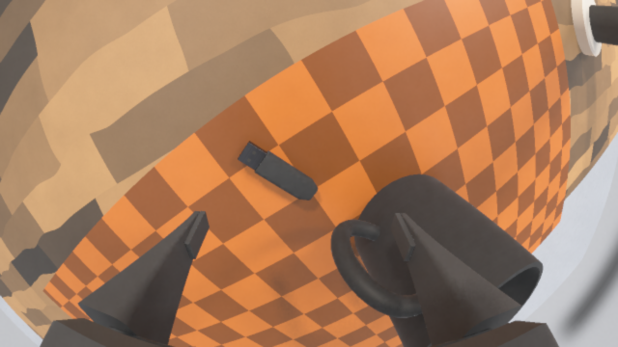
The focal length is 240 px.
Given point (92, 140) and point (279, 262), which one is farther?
point (279, 262)

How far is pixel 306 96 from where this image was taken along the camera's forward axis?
0.429 ft

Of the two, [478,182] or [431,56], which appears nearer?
[431,56]

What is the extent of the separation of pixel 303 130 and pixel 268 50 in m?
0.049

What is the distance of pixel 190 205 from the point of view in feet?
0.474

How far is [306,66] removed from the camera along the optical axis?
0.407ft

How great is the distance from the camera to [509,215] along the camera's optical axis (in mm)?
205

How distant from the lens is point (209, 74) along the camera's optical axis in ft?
0.386

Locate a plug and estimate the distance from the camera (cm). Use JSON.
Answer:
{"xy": [278, 172], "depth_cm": 13.6}

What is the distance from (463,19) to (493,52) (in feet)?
0.130

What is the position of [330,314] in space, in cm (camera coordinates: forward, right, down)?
(20.9, 2.1, 13.7)

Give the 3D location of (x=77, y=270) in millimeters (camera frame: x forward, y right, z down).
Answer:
(150, -228, 96)

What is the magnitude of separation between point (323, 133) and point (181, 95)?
8.5 centimetres

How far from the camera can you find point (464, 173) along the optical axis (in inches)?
6.67

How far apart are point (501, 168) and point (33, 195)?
1.400 feet

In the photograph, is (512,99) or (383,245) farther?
(512,99)

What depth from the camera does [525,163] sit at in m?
0.181

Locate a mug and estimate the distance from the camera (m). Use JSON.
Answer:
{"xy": [447, 230], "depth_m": 0.105}

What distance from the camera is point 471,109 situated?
14.9 centimetres
